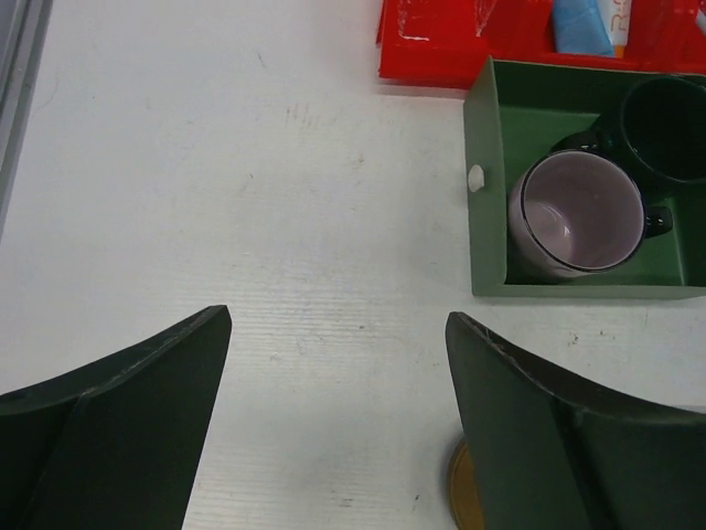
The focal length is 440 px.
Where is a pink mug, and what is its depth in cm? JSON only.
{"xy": [579, 220], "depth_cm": 35.4}
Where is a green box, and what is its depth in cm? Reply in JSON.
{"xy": [523, 105], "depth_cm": 39.4}
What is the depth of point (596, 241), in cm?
33.5
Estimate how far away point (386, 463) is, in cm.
32.8
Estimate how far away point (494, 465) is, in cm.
9.6
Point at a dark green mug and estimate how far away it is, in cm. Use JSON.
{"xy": [653, 133], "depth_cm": 34.6}
